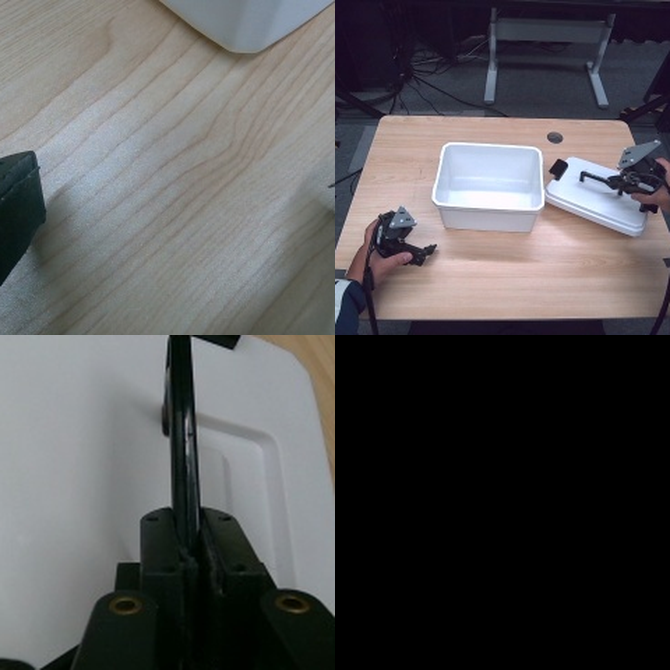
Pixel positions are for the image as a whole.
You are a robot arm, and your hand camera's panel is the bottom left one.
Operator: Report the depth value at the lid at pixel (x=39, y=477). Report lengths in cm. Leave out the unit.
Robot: 17.2
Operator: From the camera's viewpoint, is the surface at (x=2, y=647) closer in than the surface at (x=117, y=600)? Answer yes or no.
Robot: no
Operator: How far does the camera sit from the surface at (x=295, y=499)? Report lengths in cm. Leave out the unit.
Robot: 22.3
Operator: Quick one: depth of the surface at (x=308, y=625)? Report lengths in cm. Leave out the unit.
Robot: 6.6
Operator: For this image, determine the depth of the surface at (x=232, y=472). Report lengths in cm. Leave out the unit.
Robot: 22.2
